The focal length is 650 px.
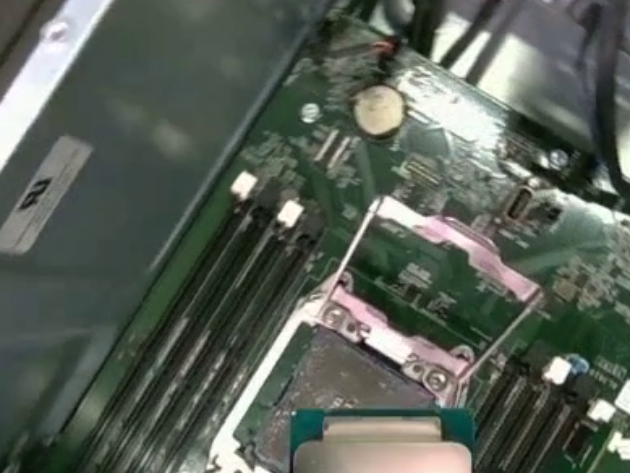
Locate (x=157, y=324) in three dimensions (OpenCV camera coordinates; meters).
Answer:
(-0.061, 0.034, 0.252)

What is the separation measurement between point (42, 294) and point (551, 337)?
182 mm

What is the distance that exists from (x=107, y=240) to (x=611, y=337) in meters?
0.190

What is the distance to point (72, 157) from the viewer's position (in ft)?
0.504

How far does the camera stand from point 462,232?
0.831 ft

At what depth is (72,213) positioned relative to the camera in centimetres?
16.9

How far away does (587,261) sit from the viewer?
0.249m

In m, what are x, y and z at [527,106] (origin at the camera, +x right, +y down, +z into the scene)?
(0.090, -0.056, 0.270)

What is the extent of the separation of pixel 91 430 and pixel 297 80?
0.161m

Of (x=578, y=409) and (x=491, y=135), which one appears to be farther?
(x=491, y=135)

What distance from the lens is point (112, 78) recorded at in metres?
0.151

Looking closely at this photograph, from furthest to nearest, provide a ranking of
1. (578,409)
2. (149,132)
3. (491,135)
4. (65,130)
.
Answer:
(491,135), (578,409), (149,132), (65,130)

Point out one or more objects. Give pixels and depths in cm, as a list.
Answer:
- cpu cover (434,268): 25.3 cm

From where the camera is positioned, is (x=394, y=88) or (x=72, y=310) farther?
(x=394, y=88)

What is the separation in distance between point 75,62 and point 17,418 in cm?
15.0

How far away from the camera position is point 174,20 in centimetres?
16.3

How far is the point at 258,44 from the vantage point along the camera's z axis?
22.5 centimetres

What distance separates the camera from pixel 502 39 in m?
0.275
